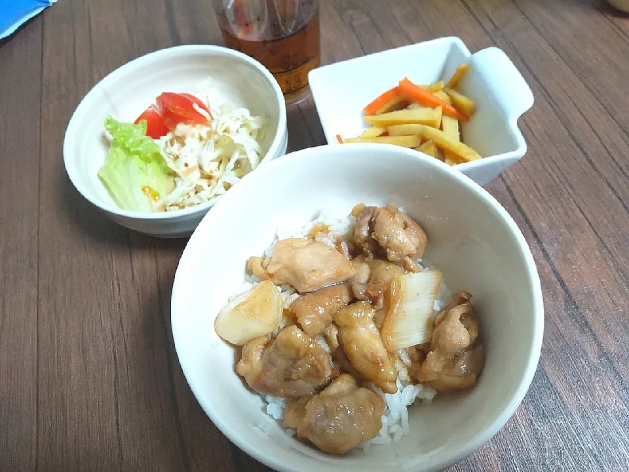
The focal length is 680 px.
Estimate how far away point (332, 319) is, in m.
0.287
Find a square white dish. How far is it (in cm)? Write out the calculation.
Position in the image: (430, 68)
Opposite edges: (308, 76), (530, 107)
Size in pixels = √((530 − 308)² + (107 − 76)²) = 224 px
Physical size ≈ 12.1 cm
Distance from the camera = focal length × physical size ÷ size in pixels = 680 × 12.1 ÷ 224 = 36.7 cm
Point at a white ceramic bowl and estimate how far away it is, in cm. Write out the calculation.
Position in the image: (142, 94)
Opposite edges: (67, 173), (264, 67)
Size in pixels = √((264 − 67)² + (173 − 67)²) = 224 px
Physical size ≈ 12.2 cm
Distance from the camera = focal length × physical size ÷ size in pixels = 680 × 12.2 ÷ 224 = 37.0 cm
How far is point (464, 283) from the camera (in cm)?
29.9
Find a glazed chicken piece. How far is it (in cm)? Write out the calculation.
Position in the image: (303, 265)
Opposite edges: (247, 263), (353, 267)
Size in pixels = √((353 − 247)² + (267 − 263)²) = 106 px
Physical size ≈ 4.6 cm
Distance from the camera = focal length × physical size ÷ size in pixels = 680 × 4.6 ÷ 106 = 29.5 cm
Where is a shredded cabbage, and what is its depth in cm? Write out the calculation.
Position in the image: (211, 152)
Opposite edges: (165, 204), (249, 111)
Size in pixels = √((249 − 165)² + (204 − 111)²) = 125 px
Physical size ≈ 6.9 cm
Distance from the camera = focal length × physical size ÷ size in pixels = 680 × 6.9 ÷ 125 = 37.5 cm
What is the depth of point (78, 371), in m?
0.327
